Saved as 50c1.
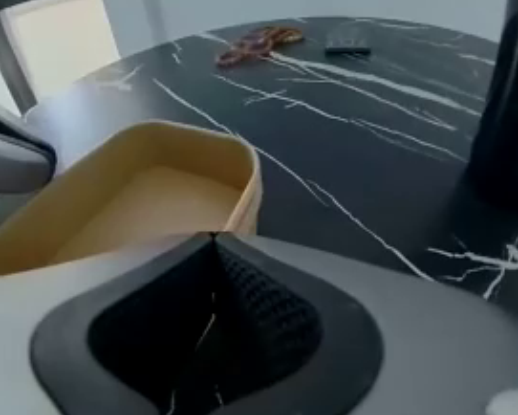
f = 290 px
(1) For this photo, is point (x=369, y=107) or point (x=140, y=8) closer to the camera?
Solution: point (x=369, y=107)
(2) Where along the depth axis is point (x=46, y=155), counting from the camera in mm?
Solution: 141 millimetres
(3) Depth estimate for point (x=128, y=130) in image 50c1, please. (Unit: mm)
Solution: 175 millimetres
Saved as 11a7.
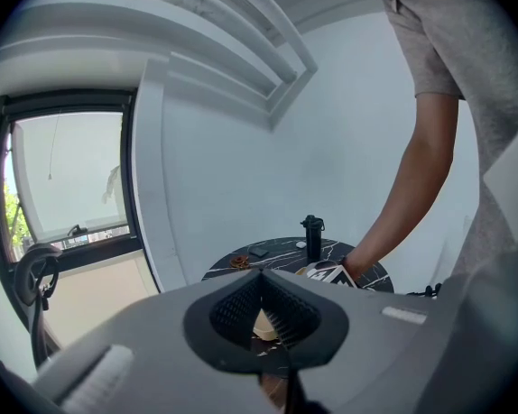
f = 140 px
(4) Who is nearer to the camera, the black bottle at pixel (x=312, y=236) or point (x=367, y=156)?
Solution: the black bottle at pixel (x=312, y=236)
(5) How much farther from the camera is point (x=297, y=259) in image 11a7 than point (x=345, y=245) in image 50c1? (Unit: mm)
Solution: 458 millimetres
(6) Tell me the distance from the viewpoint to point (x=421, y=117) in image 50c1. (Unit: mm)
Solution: 261 millimetres
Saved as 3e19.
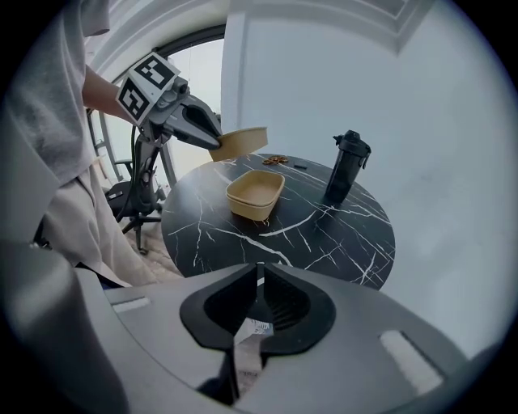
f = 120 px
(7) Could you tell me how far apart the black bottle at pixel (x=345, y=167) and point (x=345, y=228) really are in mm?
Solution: 177 millimetres
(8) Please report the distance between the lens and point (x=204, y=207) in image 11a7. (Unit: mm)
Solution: 678 millimetres
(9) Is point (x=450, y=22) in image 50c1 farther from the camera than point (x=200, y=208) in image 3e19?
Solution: yes
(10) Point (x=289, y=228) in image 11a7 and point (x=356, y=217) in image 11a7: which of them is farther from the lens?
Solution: point (x=289, y=228) in image 11a7
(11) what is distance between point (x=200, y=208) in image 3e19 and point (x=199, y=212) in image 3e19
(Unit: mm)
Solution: 15 millimetres
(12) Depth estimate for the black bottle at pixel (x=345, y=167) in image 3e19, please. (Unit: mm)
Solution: 301 millimetres
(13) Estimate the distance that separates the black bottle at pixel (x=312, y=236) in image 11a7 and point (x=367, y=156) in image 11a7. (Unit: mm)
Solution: 675 millimetres
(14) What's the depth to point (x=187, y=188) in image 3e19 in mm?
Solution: 370 millimetres
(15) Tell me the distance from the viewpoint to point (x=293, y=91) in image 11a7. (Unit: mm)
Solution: 930 millimetres
